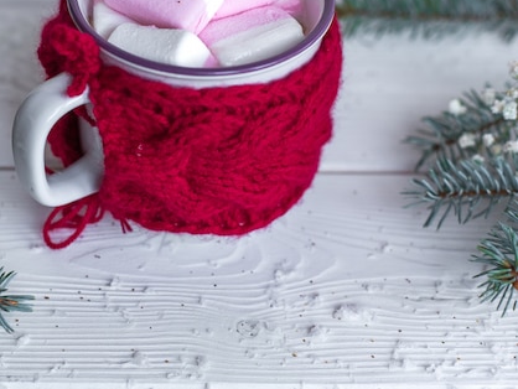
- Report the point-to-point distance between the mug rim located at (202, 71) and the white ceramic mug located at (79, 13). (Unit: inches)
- 1.9 inches
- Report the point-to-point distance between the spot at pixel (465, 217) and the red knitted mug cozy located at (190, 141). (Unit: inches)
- 4.7 inches
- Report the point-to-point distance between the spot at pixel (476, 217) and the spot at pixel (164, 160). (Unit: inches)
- 4.8 inches
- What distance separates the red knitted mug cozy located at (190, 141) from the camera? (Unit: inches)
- 16.8 inches
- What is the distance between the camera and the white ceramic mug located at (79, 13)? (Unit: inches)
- 17.4 inches
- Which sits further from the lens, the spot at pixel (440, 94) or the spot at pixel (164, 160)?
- the spot at pixel (440, 94)
